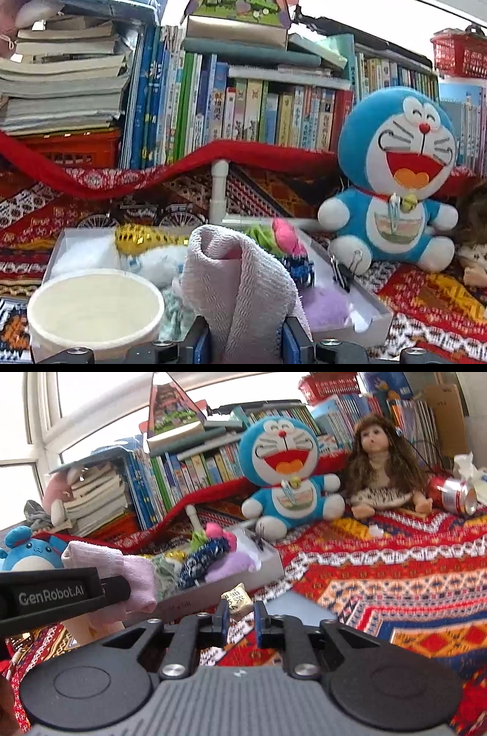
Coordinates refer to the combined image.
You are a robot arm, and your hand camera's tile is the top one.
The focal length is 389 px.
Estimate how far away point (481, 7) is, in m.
0.725
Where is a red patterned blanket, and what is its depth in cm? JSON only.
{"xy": [486, 351], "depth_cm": 33.0}
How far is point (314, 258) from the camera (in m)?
0.459
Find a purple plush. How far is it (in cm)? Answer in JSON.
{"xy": [327, 307], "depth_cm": 32.9}
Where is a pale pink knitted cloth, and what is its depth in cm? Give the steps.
Location: (239, 300)
Edges: (197, 315), (298, 294)
Size in pixels = sqrt((298 - 197)^2 + (315 - 294)^2) = 103 px
Physical size: about 3.7 cm
Depth = focal length * physical size / size in pixels = 389 * 3.7 / 103 = 14.0 cm
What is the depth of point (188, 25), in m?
0.525
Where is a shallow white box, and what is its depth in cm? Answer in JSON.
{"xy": [372, 318], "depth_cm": 31.6}
